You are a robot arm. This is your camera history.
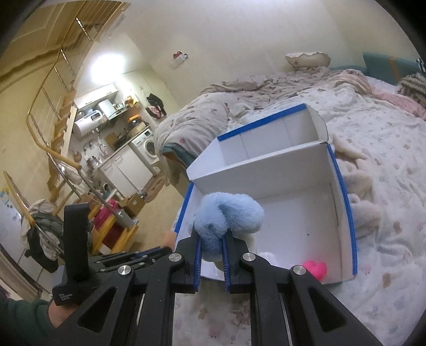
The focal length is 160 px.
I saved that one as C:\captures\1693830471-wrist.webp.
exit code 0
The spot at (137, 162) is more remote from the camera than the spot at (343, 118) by 218.9 centimeters.
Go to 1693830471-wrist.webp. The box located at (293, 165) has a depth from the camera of 30.0 centimeters.
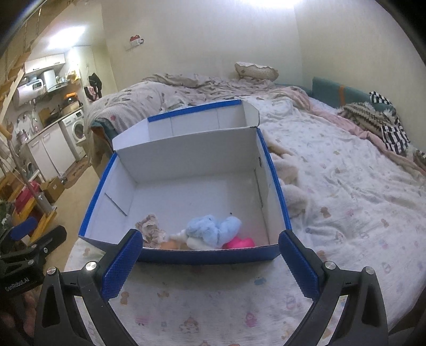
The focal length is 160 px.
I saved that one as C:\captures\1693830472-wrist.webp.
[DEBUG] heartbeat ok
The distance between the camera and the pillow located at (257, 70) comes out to 121.5 centimeters.
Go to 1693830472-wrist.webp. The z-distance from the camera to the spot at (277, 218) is 21.8 centimeters.
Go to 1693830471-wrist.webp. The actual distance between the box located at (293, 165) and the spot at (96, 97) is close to 346.7 centimeters.
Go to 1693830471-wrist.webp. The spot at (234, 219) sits 12.0 centimeters from the camera.
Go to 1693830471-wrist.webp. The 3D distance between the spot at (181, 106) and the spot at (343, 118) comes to 171.0 centimeters.
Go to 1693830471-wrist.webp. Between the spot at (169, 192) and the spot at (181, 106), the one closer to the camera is the spot at (181, 106).
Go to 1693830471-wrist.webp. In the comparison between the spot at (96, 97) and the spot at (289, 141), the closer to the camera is the spot at (289, 141).
